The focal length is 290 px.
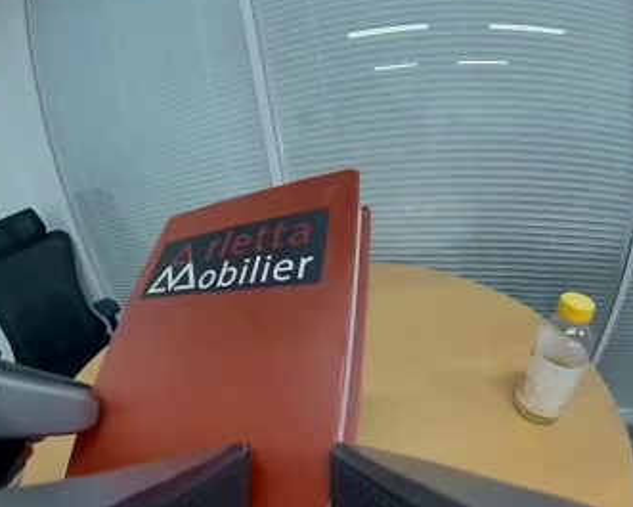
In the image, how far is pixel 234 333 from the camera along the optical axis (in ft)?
0.430

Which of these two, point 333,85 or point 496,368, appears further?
point 333,85

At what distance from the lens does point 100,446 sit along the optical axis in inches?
4.47

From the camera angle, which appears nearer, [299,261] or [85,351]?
[299,261]

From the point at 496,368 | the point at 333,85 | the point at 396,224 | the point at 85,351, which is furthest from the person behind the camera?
the point at 85,351

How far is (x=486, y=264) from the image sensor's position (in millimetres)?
815

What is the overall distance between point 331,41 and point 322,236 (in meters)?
0.780

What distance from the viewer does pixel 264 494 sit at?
9.1 centimetres

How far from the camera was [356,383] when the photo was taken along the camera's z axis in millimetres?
116

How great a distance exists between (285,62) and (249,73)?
0.366 ft

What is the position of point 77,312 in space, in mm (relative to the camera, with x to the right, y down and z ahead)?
(-1082, 238, 1034)

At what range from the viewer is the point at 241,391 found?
0.379 feet

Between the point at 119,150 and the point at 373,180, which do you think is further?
the point at 119,150

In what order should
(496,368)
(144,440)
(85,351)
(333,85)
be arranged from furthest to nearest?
(85,351)
(333,85)
(496,368)
(144,440)

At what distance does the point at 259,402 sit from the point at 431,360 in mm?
405

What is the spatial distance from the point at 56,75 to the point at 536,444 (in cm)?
174.4

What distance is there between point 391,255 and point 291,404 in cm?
80.1

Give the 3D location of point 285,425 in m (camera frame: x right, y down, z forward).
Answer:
(-0.012, 0.071, 0.105)

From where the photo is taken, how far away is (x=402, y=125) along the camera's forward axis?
0.742 m

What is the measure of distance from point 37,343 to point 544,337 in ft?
5.310

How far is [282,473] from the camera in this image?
0.095 m

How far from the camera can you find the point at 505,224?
76.4cm

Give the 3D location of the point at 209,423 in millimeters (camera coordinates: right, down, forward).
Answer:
(-48, 77, 110)
